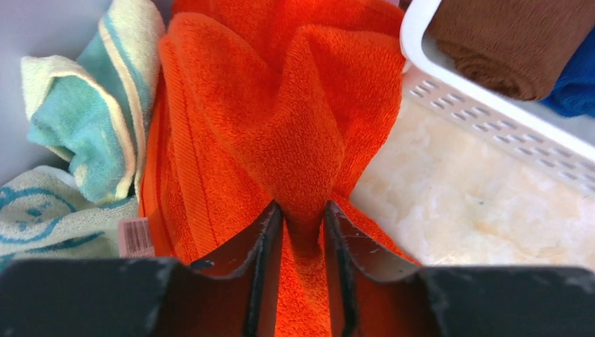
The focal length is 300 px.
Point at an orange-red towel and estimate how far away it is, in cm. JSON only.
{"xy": [279, 90], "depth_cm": 15.1}
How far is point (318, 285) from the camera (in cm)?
15.3
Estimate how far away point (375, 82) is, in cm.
16.1
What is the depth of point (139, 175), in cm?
18.6
